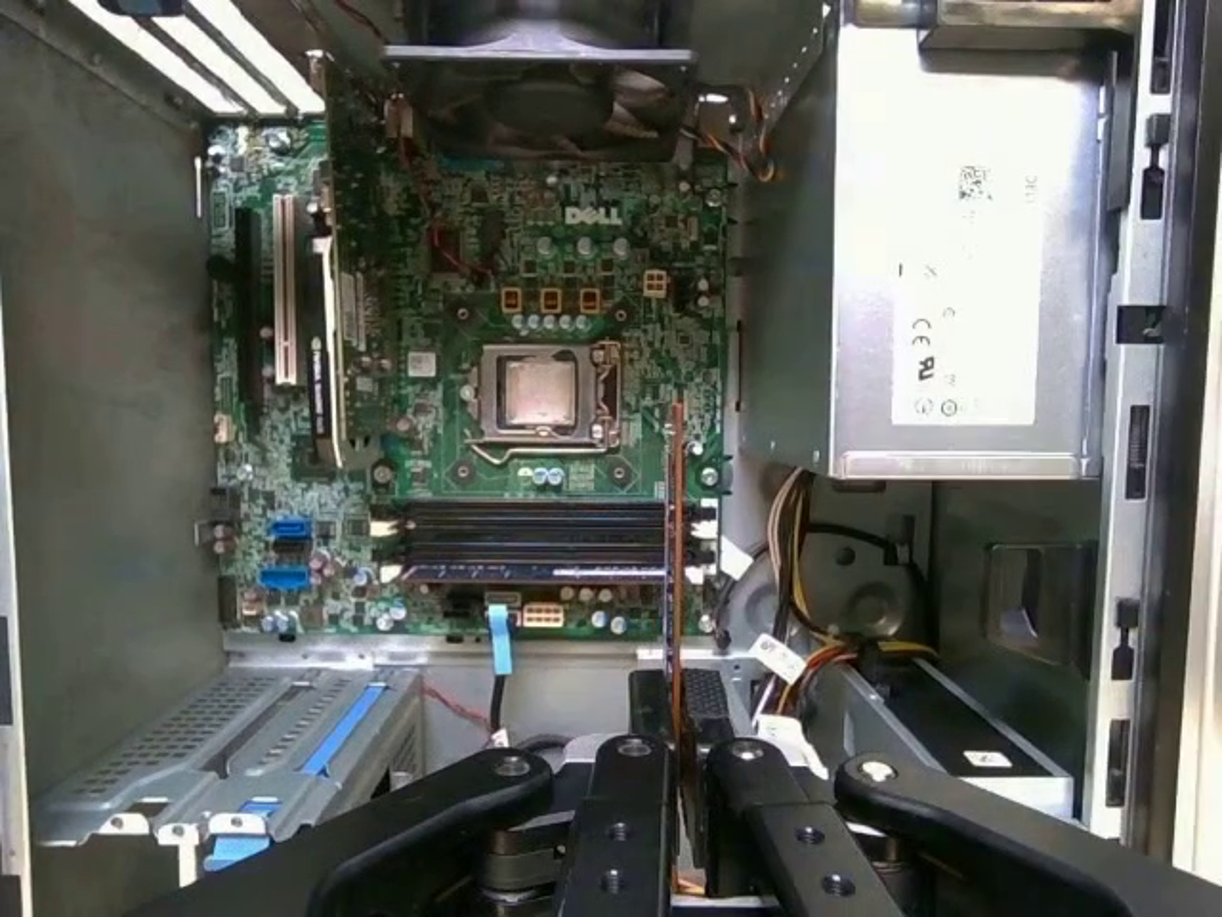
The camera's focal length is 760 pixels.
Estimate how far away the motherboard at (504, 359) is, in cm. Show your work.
Actual size ~ 24.4 cm
Opposite edges: (215, 355), (727, 363)
Size in the image = sqrt((727 - 215)**2 + (363 - 355)**2) = 512 px
Distance from the camera = focal length * actual size / size in the image = 760 * 24.4 / 512 = 36.2 cm
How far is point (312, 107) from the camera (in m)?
0.338
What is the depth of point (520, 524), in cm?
36.0
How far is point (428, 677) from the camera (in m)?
0.388
